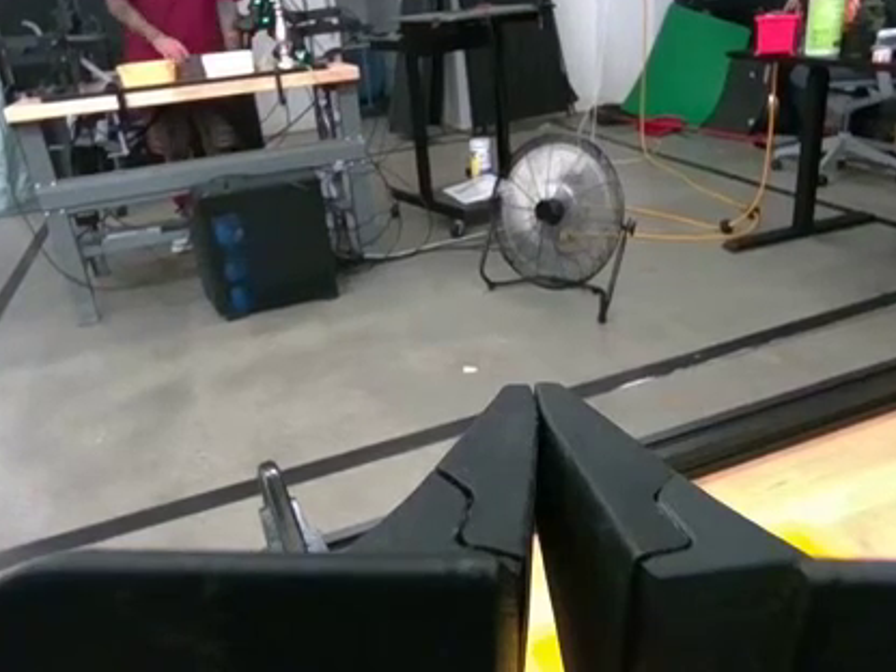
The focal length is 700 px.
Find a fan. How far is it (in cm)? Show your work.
Position in the image: (558, 222)
Endpoints: (541, 285), (585, 139)
Size in pixels = sqrt((585 - 541)^2 + (285 - 139)^2) = 152 px
True size ≈ 51.4 cm
Distance = focal length * true size / size in pixels = 700 * 51.4 / 152 = 236.7 cm
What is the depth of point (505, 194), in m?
2.412
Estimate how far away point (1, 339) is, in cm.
255.3
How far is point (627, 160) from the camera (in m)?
4.078
